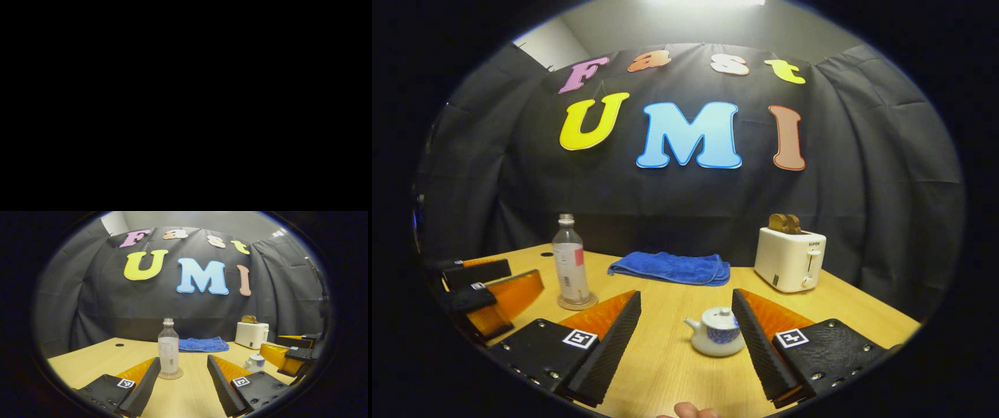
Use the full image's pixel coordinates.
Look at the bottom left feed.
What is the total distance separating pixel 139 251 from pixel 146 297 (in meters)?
0.505

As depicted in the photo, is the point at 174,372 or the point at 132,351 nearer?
the point at 174,372

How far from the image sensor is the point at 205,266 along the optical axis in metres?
0.657

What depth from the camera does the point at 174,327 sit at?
2.088ft

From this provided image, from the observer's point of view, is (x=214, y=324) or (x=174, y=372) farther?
(x=214, y=324)

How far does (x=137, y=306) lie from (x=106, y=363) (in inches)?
18.14

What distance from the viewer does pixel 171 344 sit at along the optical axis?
26.6 centimetres

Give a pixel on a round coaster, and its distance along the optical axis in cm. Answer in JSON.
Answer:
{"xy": [170, 374], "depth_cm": 26.9}

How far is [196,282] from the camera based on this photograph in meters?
0.642

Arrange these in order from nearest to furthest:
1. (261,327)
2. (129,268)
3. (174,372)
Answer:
(174,372)
(261,327)
(129,268)

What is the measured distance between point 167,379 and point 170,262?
0.777m

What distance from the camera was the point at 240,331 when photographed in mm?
599

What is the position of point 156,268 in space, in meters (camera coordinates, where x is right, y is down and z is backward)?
(-0.199, -0.383, -0.629)

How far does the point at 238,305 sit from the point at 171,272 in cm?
57.7

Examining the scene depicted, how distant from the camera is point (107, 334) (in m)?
0.612

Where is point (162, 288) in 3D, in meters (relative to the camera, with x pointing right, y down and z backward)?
(-0.144, -0.198, -0.629)

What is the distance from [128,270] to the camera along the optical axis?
2.005 feet

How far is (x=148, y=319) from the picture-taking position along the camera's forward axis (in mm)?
624

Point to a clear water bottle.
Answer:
[168, 347]

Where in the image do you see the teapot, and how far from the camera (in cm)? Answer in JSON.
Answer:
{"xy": [254, 362], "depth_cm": 22.1}
